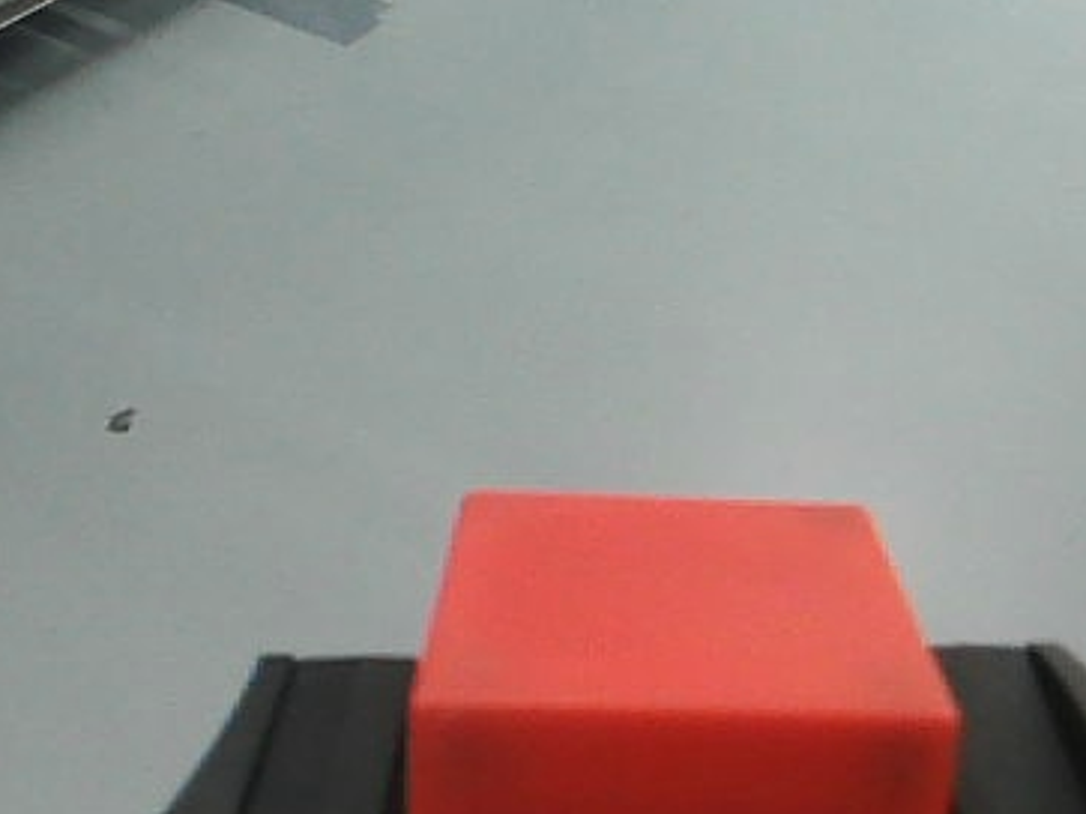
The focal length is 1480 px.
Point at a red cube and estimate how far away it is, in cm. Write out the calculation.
Position in the image: (686, 725)
Edges: (411, 805), (949, 805)
Size in the image = 949 - 411 = 538 px
Physical size: about 3.6 cm
Depth = focal length * physical size / size in the image = 1480 * 3.6 / 538 = 9.9 cm
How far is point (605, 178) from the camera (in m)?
1.864
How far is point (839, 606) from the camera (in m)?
0.109
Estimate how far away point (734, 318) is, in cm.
167.3
